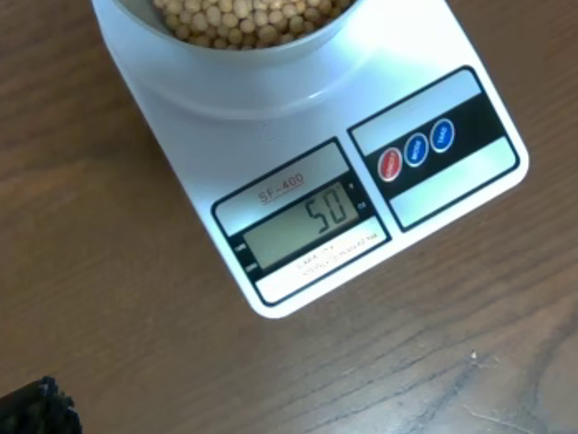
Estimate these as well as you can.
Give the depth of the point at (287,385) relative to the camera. Estimated at 26.1cm.
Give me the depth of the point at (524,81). I'd estimate 26.9cm.
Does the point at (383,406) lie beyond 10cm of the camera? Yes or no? yes
